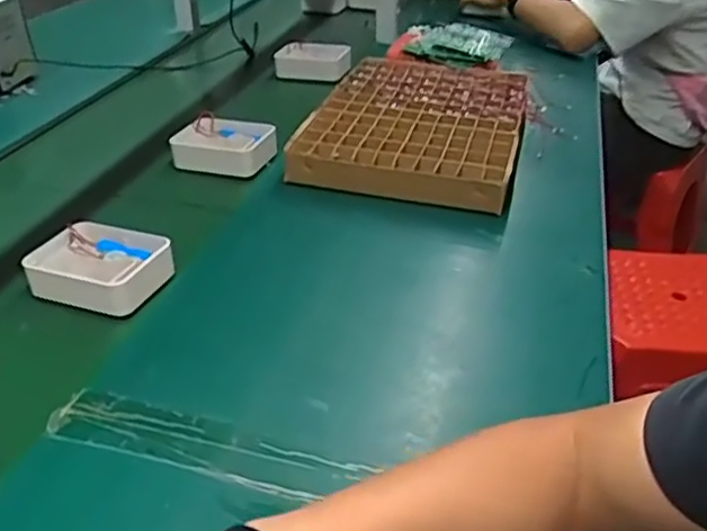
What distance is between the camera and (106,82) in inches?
49.49

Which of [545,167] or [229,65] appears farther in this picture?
[229,65]

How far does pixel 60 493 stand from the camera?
1.732ft

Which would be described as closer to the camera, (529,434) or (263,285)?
(529,434)

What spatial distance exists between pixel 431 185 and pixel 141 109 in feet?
2.58

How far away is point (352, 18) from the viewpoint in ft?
5.51

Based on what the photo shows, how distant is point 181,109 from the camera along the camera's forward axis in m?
1.46

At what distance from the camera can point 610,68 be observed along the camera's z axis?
163.6cm

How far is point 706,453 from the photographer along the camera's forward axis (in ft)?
1.26

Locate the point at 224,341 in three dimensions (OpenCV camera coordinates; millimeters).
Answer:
(-127, 75, 712)

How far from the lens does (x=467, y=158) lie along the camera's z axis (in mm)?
919

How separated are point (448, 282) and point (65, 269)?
0.39m

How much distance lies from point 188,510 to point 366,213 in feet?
1.52

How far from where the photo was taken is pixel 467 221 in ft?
2.88

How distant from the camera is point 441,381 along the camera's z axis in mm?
642

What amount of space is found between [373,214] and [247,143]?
0.697 feet

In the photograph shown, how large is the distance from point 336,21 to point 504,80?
2.303 ft

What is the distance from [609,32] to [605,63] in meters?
0.23

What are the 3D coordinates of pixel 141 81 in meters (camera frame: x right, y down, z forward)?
(-0.392, -0.340, 1.335)

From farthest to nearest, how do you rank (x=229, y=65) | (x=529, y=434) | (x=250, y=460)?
(x=229, y=65) > (x=250, y=460) > (x=529, y=434)

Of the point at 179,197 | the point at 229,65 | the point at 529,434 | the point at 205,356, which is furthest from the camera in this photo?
the point at 229,65

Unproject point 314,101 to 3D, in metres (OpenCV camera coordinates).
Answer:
(-0.072, -0.302, 1.335)

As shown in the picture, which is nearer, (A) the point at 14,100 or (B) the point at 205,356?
(B) the point at 205,356
